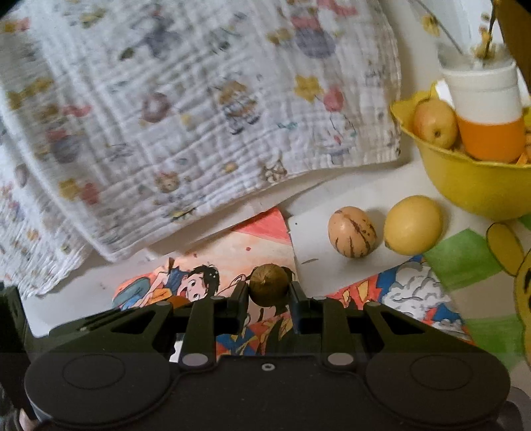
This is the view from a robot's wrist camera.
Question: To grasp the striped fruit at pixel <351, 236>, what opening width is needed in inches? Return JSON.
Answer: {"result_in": 1.8}

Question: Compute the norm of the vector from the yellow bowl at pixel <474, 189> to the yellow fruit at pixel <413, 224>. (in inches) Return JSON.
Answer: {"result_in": 2.7}

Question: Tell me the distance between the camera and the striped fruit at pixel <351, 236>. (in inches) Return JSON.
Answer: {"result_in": 9.0}

